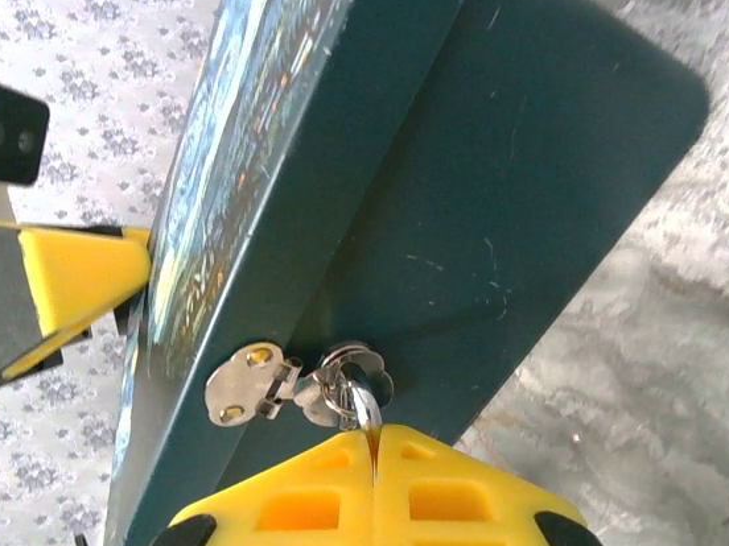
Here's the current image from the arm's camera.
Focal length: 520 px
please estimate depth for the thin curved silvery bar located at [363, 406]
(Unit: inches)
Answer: 3.8in.
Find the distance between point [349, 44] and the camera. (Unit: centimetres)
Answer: 6.6cm.
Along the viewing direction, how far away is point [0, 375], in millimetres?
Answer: 175mm.
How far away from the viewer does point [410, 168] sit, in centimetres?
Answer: 8.4cm.
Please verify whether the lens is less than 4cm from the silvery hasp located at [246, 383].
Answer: No.
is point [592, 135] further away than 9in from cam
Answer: No.
